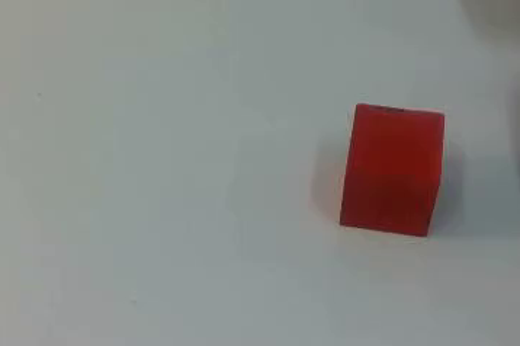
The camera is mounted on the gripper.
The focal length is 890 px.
### The red cube at (391, 169): how wide? (in centimetres)
Roughly 4.8 centimetres.

### Actual length of the red cube at (391, 169), please. (in centimetres)
Roughly 6.8 centimetres.

### the depth at the red cube at (391, 169)? (in centimetres)
Roughly 45.9 centimetres.

